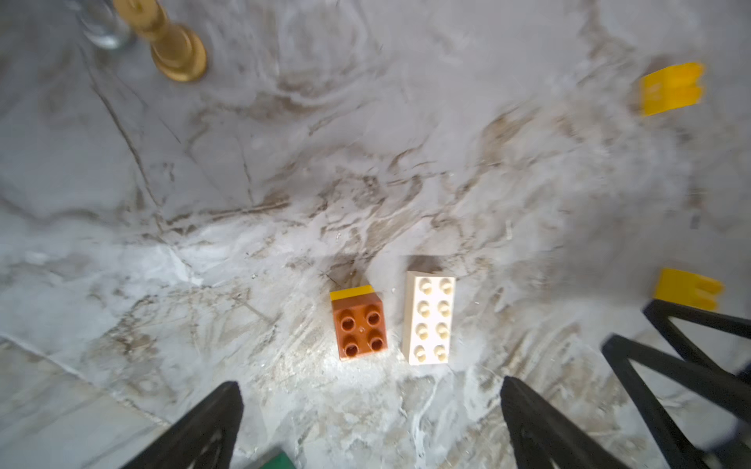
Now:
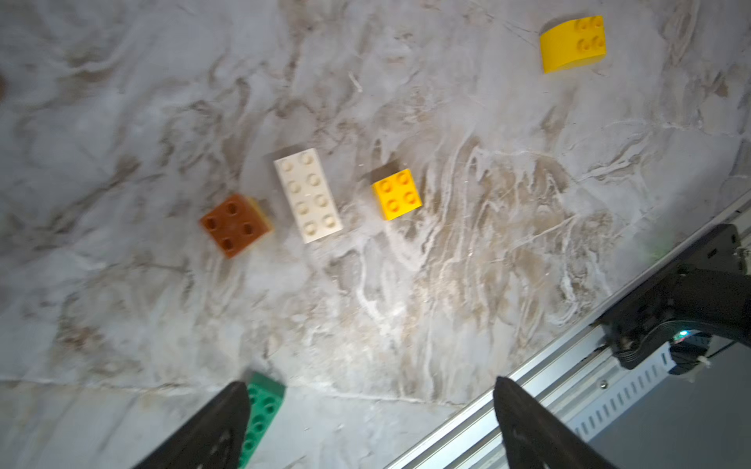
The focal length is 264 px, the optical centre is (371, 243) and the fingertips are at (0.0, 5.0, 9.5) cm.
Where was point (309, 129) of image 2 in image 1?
[451, 250]
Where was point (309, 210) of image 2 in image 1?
[428, 335]
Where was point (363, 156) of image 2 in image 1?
[483, 296]
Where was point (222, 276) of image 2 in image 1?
[304, 346]
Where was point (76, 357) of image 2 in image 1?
[117, 360]
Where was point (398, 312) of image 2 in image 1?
[439, 452]
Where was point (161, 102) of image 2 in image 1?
[339, 161]
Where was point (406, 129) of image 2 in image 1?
[528, 290]
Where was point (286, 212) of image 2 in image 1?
[394, 314]
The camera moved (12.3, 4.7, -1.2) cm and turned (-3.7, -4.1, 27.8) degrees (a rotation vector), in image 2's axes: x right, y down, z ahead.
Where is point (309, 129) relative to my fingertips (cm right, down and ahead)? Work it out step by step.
Same point in image 1: (451, 250)
Lens distortion: small
Corrected for the turn = (451, 250) rotated by (3.7, 4.1, -27.8) degrees = (462, 190)
Disparity in x = 462 − 309 = 153 px
Pixels from centre = 462 − 371 = 91 px
Depth = (focal length × move right − pixels from centre × move ahead) ÷ disparity = (264 × 12.3 − 91 × (-1.2)) ÷ 153 = (3247.2 − (-109.2)) ÷ 153 = 3356.4 ÷ 153 = 21.9 cm
Right of the camera ≈ -5.1 cm
Down from the camera ≈ -8.9 cm
Offset = (right, down, depth) − fingertips = (-5.1, -8.9, 21.9) − (0.0, 5.0, 9.5) = (-5.1, -13.9, 12.4) cm
Is that point where the fingertips would close? no
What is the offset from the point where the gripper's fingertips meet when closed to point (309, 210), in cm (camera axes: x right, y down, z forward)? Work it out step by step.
Same point in image 1: (428, 335)
Lens distortion: small
Corrected for the turn = (428, 335) rotated by (3.7, 4.1, -27.8) degrees = (479, 277)
Disparity in x = 479 − 309 = 170 px
Pixels from centre = 479 − 371 = 108 px
Depth = (focal length × move right − pixels from centre × move ahead) ÷ disparity = (264 × 12.3 − 108 × (-1.2)) ÷ 170 = (3247.2 − (-129.6)) ÷ 170 = 3376.8 ÷ 170 = 19.9 cm
Right of the camera = (x − centre x) × depth ÷ focal length = (309 − 371) × 19.9 ÷ 264 = -4.7 cm
Down from the camera = (y − centre y) × depth ÷ focal length = (210 − 243) × 19.9 ÷ 264 = -2.5 cm
Offset = (right, down, depth) − fingertips = (-4.7, -2.5, 19.9) − (0.0, 5.0, 9.5) = (-4.7, -7.5, 10.4) cm
Is that point where the fingertips would close? no
